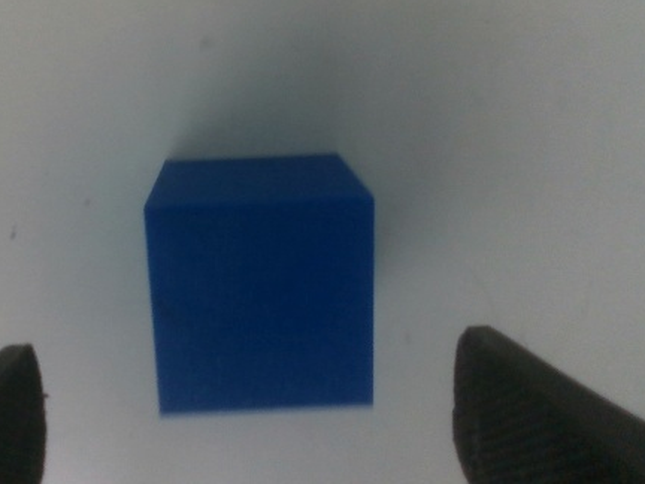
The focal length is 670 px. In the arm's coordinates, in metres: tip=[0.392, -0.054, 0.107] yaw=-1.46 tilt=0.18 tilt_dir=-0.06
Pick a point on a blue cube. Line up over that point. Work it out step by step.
Blue cube: pixel (257, 221)
Where the gripper would land: (252, 324)
Offset right in the image ≈ 0.001 m
Offset up in the image ≈ 0.022 m
Image right, in the arm's axes = (cos(yaw), sin(yaw)) = (cos(-1.46), sin(-1.46)) = (0.111, -0.994)
Image up, in the arm's axes = (-sin(yaw), cos(yaw)) = (0.994, 0.111)
Move = offset right * image right + offset up * image up = 0.001 * (0.111, -0.994) + 0.022 * (0.994, 0.111) = (0.022, 0.001) m
New position = tip + move = (0.392, -0.054) + (0.022, 0.001) = (0.414, -0.053) m
Distance to move = sqrt(0.022^2 + 0.001^2) = 0.022 m
Lined up before the move (within 0.02 m)? 0.022 >= 0.02, so no
